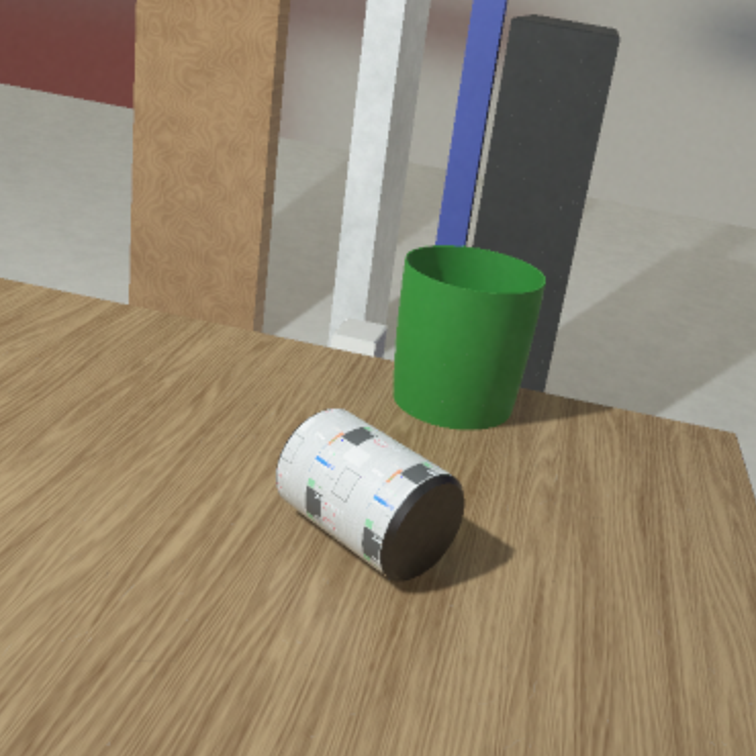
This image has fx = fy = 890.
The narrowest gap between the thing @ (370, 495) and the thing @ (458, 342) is 124 millimeters.
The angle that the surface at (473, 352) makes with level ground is 88°.
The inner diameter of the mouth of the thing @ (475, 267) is 120 millimeters.
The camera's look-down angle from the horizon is 25°.
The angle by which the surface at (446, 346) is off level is 88°.
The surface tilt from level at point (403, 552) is 90°.
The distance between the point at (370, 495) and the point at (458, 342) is 217 millimeters.
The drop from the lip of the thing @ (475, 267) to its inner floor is 123 millimeters.
